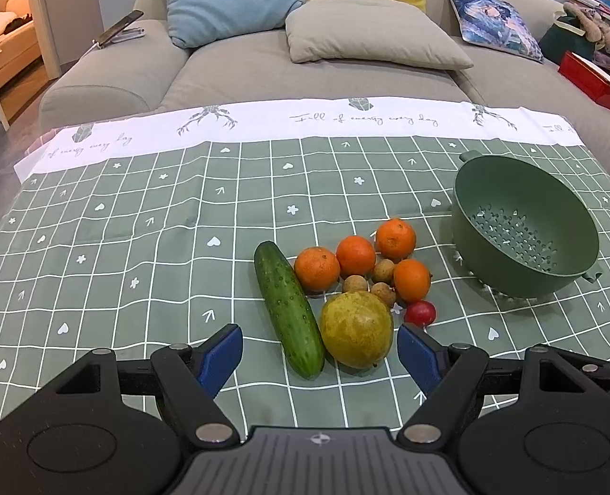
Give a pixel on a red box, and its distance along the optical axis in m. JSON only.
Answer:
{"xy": [596, 83], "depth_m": 0.756}

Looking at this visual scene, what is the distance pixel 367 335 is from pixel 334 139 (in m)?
0.37

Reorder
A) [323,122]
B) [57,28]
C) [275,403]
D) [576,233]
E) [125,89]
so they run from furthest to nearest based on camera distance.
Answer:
1. [57,28]
2. [125,89]
3. [323,122]
4. [576,233]
5. [275,403]

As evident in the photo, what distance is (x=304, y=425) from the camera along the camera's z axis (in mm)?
271

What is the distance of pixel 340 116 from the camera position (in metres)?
0.60

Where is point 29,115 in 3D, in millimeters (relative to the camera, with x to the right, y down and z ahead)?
(-1880, -884, 1729)

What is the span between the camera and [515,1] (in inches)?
39.62

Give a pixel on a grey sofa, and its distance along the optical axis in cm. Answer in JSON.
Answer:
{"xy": [319, 68], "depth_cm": 73.3}

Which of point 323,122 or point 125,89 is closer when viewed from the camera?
point 323,122

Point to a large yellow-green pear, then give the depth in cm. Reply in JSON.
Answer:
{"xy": [356, 329], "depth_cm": 27.5}

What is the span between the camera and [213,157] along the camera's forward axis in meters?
0.51

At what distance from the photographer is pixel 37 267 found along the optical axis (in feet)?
1.24

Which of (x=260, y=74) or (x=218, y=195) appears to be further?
(x=260, y=74)

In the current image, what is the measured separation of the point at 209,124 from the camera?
1.938 feet

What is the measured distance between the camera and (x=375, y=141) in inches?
21.71

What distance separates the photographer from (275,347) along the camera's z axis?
0.32 metres

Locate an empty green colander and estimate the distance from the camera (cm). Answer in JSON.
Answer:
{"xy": [525, 226], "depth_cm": 42.1}

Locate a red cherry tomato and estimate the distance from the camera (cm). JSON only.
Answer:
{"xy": [420, 312], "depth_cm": 32.5}

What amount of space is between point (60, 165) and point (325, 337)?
0.58 m

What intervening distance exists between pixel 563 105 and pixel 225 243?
0.95 m

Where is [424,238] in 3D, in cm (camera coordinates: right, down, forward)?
(14.4, -1.1, 41.0)

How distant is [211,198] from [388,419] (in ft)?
1.10

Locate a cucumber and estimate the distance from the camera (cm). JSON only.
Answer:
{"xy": [288, 309], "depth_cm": 31.2}
